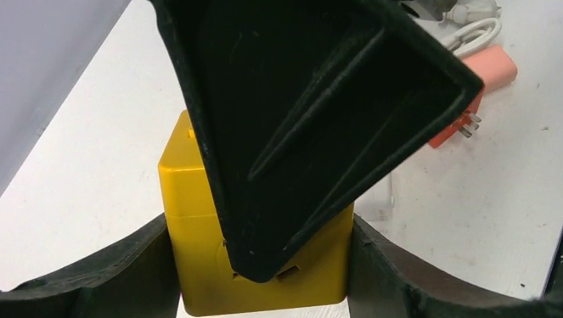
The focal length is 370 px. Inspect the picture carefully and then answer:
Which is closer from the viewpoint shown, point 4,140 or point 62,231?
point 62,231

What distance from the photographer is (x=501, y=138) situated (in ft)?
1.24

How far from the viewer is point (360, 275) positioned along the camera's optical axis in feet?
0.36

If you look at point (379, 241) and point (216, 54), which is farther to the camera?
point (379, 241)

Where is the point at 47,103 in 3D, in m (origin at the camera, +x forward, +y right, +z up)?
(0.628, -0.402, 0.096)

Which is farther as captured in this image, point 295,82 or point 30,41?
point 30,41

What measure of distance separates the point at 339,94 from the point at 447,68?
0.069 feet

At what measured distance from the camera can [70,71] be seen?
0.65 meters

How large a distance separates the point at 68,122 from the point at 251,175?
0.61 metres

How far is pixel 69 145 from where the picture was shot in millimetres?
570

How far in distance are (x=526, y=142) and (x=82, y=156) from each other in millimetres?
577

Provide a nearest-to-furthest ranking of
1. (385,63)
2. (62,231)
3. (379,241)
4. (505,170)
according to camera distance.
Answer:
(385,63) < (379,241) < (505,170) < (62,231)

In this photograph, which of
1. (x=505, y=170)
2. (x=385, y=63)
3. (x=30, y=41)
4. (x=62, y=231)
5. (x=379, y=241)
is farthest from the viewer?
(x=30, y=41)

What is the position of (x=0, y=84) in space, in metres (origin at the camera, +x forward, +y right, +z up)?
(0.565, -0.434, 0.115)

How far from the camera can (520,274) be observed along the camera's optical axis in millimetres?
324

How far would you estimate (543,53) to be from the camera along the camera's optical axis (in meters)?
0.40

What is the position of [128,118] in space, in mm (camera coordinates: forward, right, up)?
(552, -229, 61)

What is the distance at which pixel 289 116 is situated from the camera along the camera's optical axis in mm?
82

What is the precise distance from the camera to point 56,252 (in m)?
0.49

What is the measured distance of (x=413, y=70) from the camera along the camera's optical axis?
74 millimetres

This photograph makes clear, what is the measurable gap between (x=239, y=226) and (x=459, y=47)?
39.9 centimetres

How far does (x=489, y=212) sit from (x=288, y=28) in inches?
13.82
